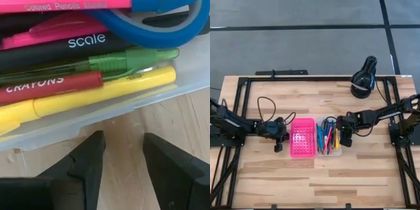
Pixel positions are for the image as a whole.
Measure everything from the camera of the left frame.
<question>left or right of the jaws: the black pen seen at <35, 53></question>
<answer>left</answer>
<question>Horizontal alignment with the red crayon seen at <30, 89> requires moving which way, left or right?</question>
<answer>left</answer>
